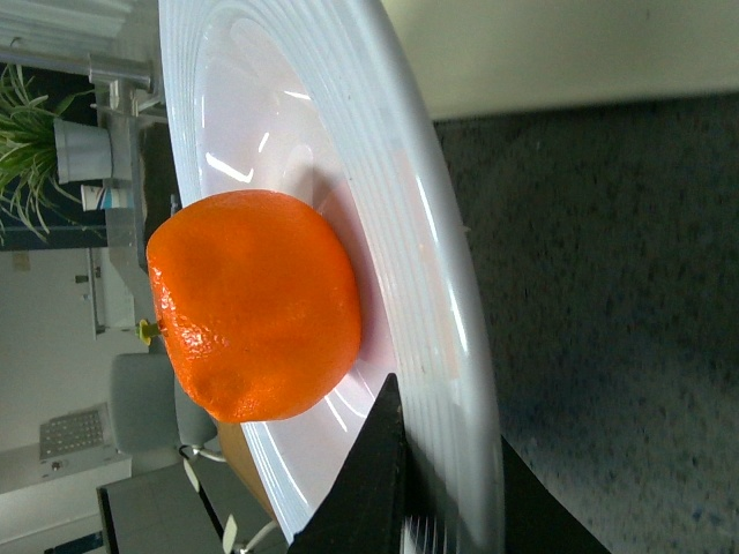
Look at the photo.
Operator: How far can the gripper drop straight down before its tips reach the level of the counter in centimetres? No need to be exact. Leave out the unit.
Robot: 10
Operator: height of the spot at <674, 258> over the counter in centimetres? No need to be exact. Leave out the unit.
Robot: 0
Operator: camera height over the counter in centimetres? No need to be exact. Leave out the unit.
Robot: 16
